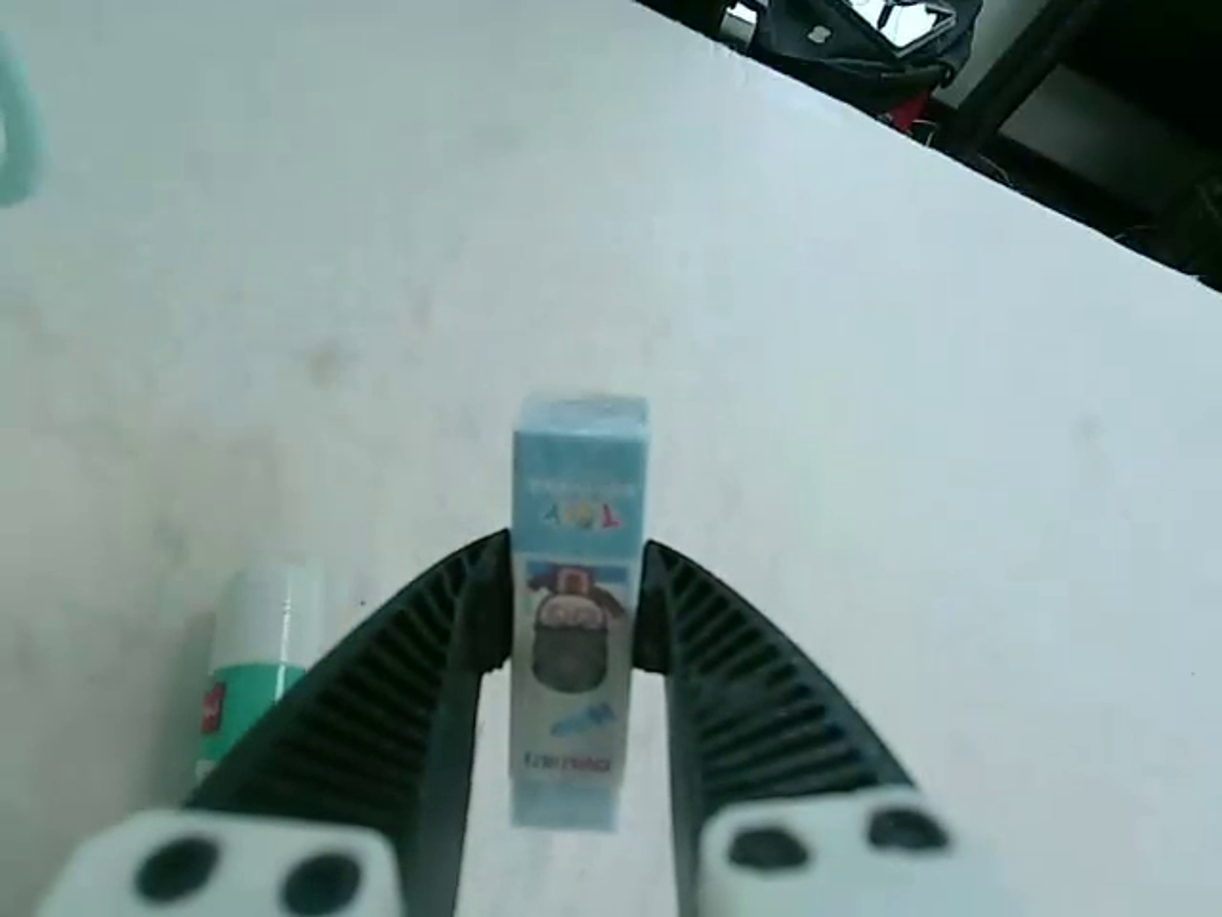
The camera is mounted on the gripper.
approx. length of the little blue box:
2.7in
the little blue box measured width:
0.7in
